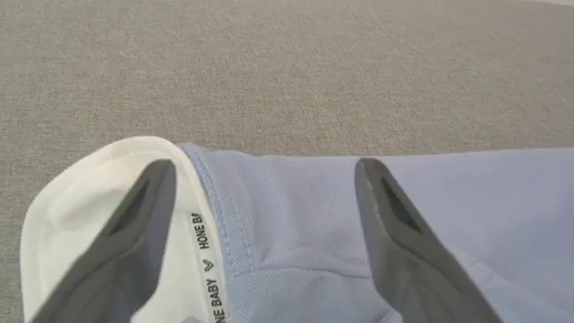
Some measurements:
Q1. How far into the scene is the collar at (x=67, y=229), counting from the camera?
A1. approximately 18.8 centimeters

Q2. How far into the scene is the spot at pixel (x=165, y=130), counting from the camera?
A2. approximately 24.9 centimeters

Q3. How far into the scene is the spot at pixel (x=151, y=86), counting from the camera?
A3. approximately 27.3 centimeters

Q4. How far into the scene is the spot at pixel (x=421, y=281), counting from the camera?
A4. approximately 7.4 centimeters

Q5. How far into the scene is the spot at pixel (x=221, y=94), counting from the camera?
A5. approximately 27.8 centimeters

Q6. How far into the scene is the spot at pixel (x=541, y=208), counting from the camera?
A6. approximately 26.3 centimeters

